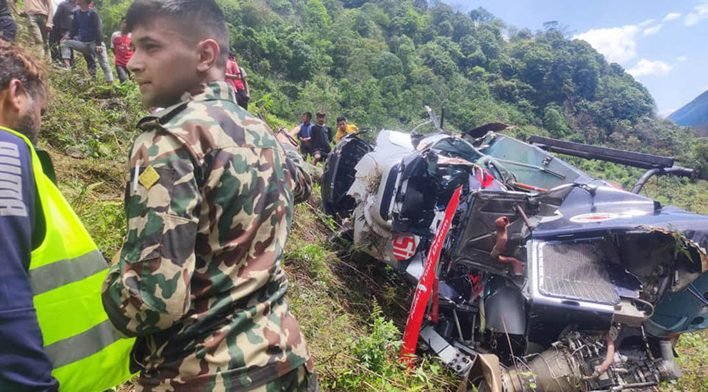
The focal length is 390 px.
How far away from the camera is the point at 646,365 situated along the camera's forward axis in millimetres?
2871

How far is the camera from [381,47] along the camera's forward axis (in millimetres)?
50500

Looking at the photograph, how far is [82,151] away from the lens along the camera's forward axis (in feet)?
12.4

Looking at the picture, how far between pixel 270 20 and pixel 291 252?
41.3m

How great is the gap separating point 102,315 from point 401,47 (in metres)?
54.5

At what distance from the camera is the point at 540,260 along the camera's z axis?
114 inches

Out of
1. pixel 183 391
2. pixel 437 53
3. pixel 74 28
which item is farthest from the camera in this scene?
pixel 437 53

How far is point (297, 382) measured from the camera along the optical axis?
1.14m

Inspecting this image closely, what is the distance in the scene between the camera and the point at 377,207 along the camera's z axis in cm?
404

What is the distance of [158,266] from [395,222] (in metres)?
3.24

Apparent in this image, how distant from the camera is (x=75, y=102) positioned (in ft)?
14.1

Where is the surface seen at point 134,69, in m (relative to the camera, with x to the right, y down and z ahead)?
(-0.57, -0.33, 1.01)

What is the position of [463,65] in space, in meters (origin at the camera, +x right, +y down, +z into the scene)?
(17.16, -20.50, 61.34)

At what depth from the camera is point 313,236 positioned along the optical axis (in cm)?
494

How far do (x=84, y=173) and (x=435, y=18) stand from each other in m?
78.2

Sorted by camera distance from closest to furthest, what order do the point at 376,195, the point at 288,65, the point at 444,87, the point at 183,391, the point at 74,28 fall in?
the point at 183,391
the point at 376,195
the point at 74,28
the point at 288,65
the point at 444,87

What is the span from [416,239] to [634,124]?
176 feet

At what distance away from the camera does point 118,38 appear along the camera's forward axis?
5.40 meters

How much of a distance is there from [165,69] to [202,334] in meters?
0.68

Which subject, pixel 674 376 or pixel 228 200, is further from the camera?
pixel 674 376

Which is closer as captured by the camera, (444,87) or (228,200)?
(228,200)

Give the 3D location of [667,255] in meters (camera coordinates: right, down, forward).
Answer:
(2.30, 0.44, 2.87)
